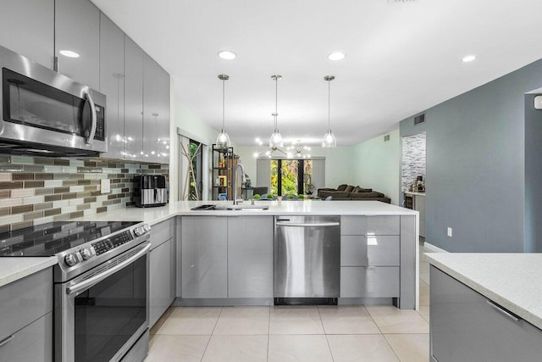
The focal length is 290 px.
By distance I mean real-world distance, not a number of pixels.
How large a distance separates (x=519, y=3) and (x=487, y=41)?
1.84 ft

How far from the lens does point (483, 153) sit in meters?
3.69

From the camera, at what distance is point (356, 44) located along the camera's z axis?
8.05ft

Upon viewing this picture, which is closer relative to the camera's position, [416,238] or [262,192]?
[416,238]

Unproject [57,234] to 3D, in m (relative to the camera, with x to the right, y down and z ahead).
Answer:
(-1.11, 0.28, 1.52)

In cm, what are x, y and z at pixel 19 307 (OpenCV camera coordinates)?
(-86, 43, 100)

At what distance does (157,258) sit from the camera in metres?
2.22

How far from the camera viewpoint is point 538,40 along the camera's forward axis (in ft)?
7.92

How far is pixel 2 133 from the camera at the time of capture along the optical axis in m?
1.14

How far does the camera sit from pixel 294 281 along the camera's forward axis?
261 centimetres

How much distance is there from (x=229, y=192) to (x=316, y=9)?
5769mm

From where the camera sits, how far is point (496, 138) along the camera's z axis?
347 cm

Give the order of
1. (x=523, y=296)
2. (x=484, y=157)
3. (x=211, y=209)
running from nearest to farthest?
(x=523, y=296) < (x=211, y=209) < (x=484, y=157)

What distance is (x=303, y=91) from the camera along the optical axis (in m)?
3.81

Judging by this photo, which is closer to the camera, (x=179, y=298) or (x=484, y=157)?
(x=179, y=298)

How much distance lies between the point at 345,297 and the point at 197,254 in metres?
1.40

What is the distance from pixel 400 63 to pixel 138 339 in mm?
3180

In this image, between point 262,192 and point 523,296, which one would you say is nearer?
point 523,296

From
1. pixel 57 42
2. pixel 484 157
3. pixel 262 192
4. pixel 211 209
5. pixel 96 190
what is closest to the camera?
pixel 57 42

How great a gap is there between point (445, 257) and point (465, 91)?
359cm

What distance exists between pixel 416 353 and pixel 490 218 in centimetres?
242

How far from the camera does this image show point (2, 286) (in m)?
0.94

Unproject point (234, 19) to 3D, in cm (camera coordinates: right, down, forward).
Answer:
(-26, -115, 208)
